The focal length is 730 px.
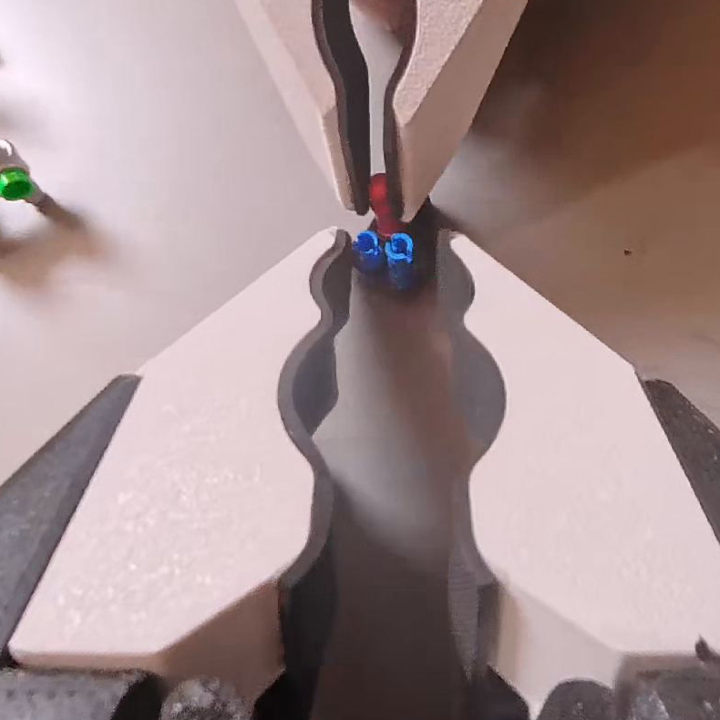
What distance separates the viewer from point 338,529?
14.5 cm

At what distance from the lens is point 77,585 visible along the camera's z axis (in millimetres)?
72

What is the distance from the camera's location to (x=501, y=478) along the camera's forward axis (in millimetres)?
81

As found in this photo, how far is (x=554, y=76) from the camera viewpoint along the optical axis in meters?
0.161

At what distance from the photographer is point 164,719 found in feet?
0.203

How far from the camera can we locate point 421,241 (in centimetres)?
15.5

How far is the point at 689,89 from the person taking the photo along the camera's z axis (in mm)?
157

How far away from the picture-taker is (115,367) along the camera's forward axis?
0.515ft
